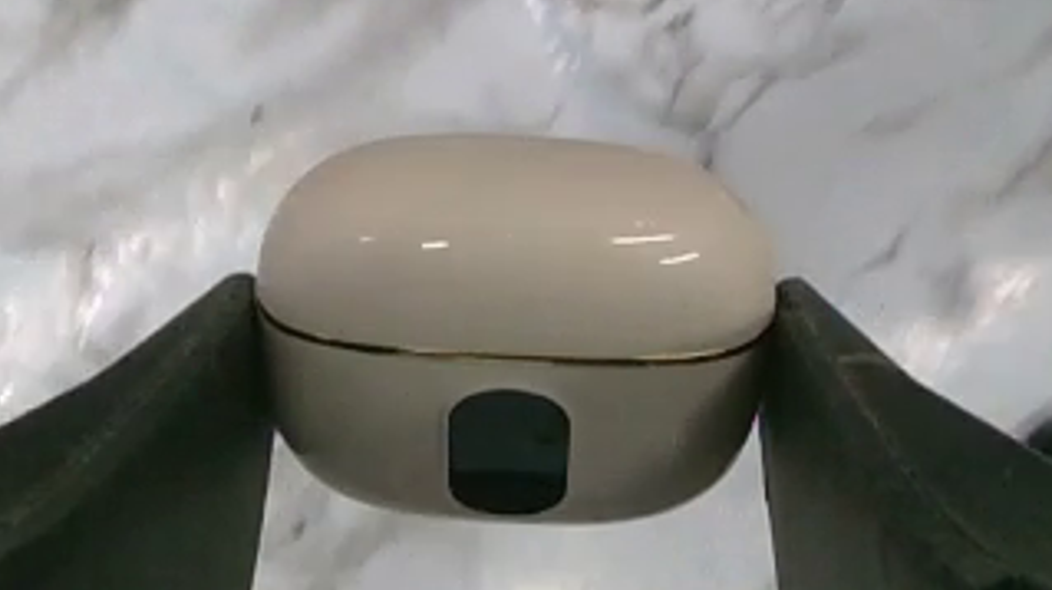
| the cream charging case grasp width | 50 mm |
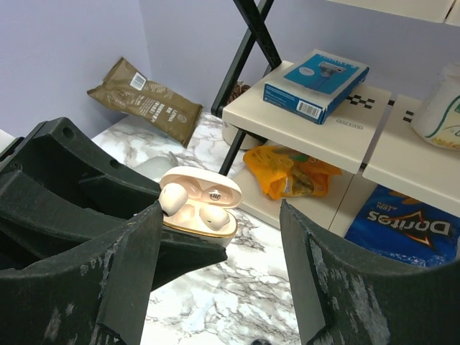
| the earbud at pixel <213, 215> grasp width | 14 mm |
